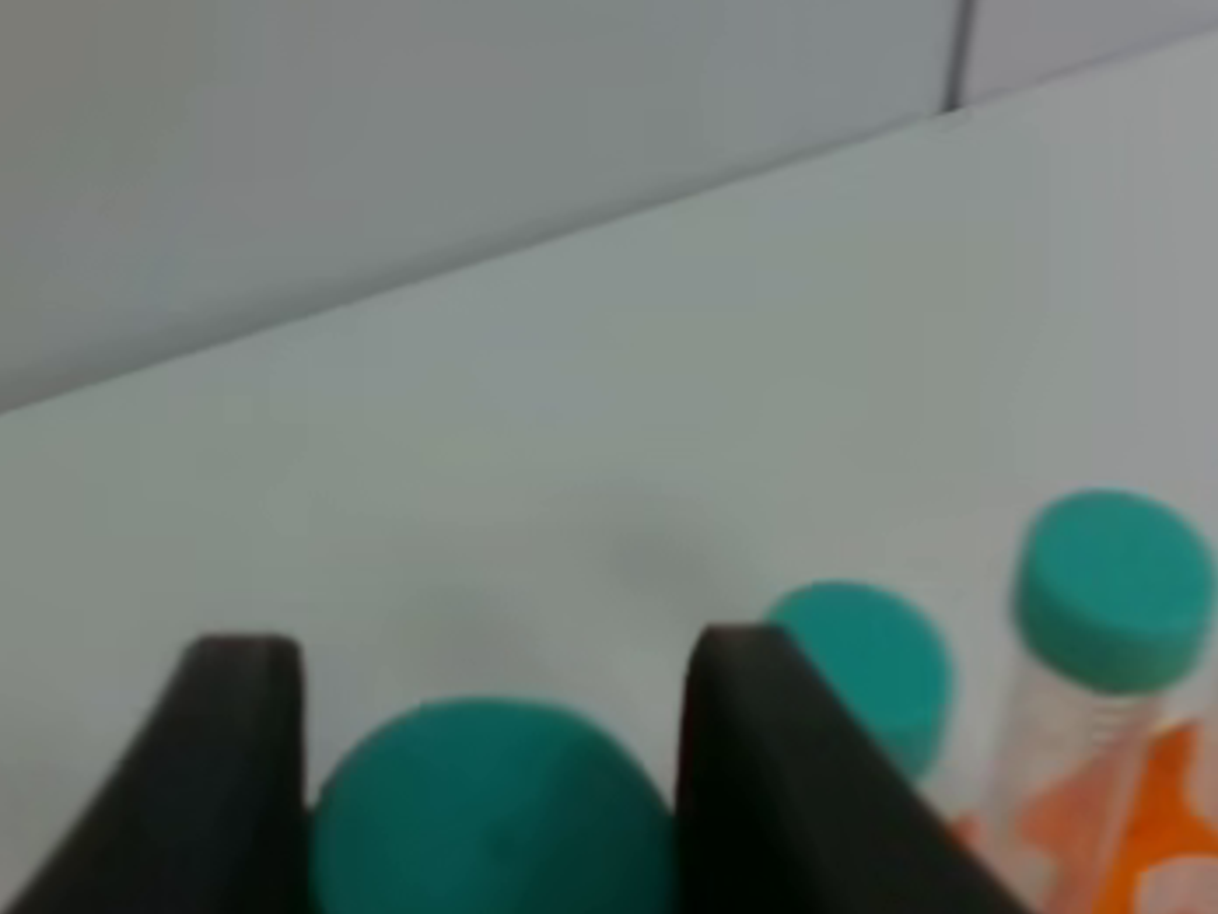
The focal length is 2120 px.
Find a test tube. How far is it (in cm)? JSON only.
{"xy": [495, 880], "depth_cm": 10.9}
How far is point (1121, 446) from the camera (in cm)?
37.2
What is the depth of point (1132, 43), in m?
0.468
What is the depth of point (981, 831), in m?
0.247
